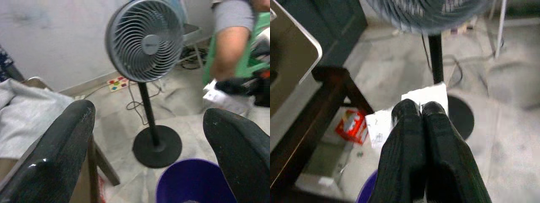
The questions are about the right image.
camera range to the white paper scrap at 435,94 (m) ... 0.12
3D dist the white paper scrap at 435,94 to the spot at 377,97 (m) ... 0.90
viewer distance to the spot at 388,15 (m) ... 0.33
true distance the spot at 445,133 to the spot at 409,60 (m) ... 1.09
the spot at 482,155 depth (m) ... 0.70
the spot at 445,133/the spot at 409,60 farther from lens ... spot at 409,60
